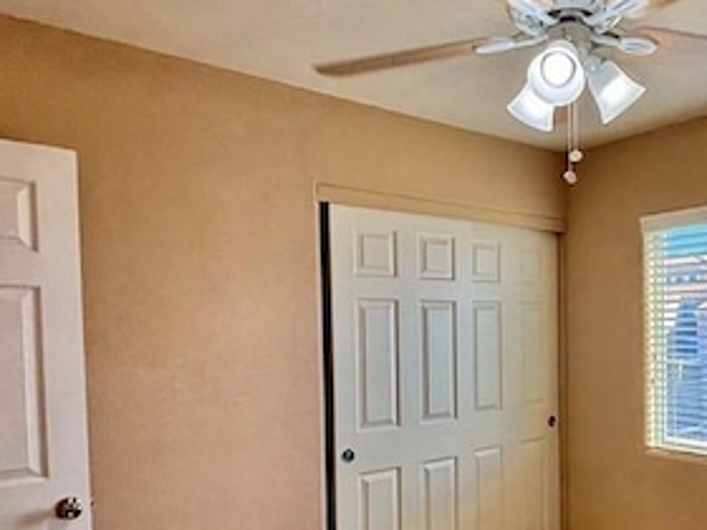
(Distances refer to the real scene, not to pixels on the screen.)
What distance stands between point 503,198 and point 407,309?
2.68 feet

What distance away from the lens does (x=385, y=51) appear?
251cm

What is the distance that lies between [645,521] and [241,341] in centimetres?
211

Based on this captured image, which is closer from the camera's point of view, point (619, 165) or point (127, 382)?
point (127, 382)

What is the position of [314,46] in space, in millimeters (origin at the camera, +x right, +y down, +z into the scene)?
(-92, -722, 2526)

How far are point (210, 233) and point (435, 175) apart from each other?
1.07 m

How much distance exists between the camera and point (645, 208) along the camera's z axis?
10.5 feet

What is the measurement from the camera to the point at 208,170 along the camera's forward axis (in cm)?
276

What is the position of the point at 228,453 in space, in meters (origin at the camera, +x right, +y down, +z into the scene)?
(-0.44, 0.72, 2.68)

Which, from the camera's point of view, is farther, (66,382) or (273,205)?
(273,205)

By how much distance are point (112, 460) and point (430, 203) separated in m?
1.66

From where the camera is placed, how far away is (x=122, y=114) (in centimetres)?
264

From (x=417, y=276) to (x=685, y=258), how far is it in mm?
1276

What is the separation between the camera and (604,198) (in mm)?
3443

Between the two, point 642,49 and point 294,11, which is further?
point 294,11

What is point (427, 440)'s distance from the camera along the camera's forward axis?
123 inches

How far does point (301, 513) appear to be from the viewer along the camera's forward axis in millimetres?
2795

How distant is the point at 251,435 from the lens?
2731mm

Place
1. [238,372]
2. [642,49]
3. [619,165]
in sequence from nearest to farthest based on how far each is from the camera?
1. [642,49]
2. [238,372]
3. [619,165]

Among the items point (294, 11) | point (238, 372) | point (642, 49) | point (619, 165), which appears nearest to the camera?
point (642, 49)

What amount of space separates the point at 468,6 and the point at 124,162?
1271mm

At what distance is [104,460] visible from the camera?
8.11ft

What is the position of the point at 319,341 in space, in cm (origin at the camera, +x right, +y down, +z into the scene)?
(-11, 33, 290)
